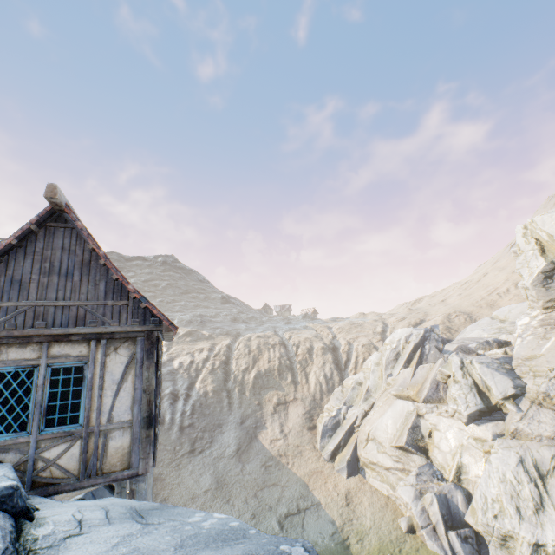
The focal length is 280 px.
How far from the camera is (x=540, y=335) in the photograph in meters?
21.5

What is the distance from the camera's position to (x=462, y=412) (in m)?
19.9

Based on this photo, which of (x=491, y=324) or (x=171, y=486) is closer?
(x=171, y=486)

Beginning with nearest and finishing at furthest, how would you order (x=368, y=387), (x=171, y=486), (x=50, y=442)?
1. (x=50, y=442)
2. (x=171, y=486)
3. (x=368, y=387)

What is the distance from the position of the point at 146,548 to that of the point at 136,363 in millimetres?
3560

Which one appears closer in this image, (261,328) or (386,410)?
(386,410)

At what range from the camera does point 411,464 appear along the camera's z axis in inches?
789

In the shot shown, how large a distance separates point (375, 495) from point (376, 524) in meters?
2.40

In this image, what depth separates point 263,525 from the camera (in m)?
18.3

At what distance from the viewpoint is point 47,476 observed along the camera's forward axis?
17.7 ft

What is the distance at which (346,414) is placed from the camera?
28.1 metres

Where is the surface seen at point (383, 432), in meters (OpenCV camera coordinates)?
(8.89, 12.96, 23.23)

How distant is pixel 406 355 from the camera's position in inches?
1119

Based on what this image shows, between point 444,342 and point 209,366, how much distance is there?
1156 inches

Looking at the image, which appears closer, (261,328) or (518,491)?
(518,491)

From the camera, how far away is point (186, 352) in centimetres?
4419

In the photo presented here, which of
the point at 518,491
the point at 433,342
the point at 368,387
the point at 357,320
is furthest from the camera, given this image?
the point at 357,320

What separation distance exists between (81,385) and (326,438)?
83.7ft

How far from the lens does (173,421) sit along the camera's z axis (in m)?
28.8

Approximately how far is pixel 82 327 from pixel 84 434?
2193 mm

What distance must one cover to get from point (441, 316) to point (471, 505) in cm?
3380

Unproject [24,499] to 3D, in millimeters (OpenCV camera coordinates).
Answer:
(-3797, 3341, 4168)

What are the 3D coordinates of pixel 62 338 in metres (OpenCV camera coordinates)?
(-4.62, 1.31, 5.95)
